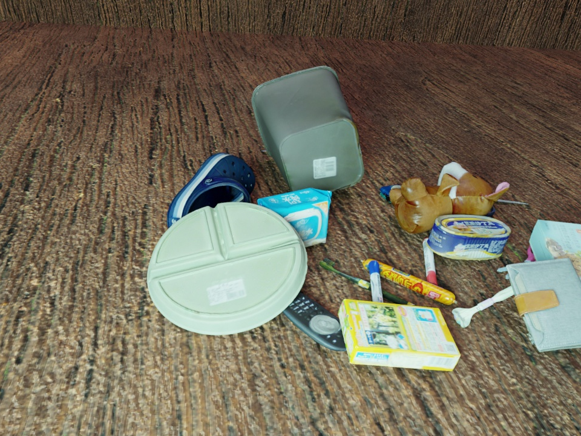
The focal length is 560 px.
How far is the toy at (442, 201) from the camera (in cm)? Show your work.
Edge pixels: (395, 214), (508, 183)
Actual size ≈ 21.5 cm
Size in the image = √((508 − 395)² + (214 − 183)²) = 117 px
Depth = focal length × actual size ÷ size in the image = 560 × 21.5 ÷ 117 = 102.9 cm
